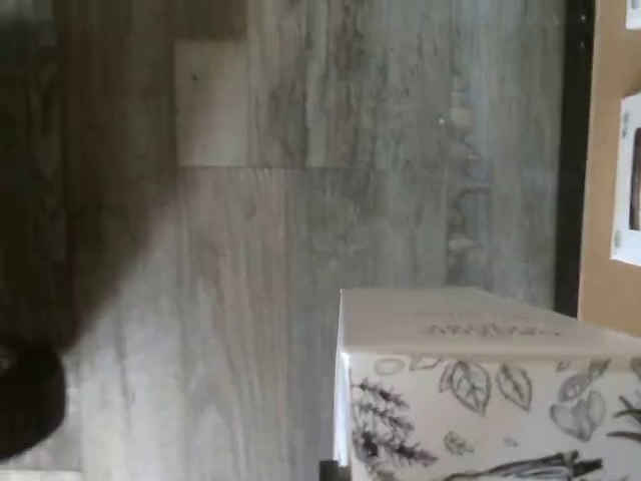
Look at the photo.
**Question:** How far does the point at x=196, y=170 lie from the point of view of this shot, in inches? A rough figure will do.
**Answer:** I'd say 21 in.

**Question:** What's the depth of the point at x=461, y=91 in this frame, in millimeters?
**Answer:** It's roughly 520 mm from the lens.

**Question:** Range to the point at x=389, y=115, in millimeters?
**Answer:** That's 524 mm.

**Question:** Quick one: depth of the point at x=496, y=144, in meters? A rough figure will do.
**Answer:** 0.52 m, roughly.

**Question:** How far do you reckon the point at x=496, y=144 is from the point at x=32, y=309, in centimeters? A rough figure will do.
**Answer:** Somewhere around 44 cm.

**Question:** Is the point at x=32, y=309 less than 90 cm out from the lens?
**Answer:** Yes

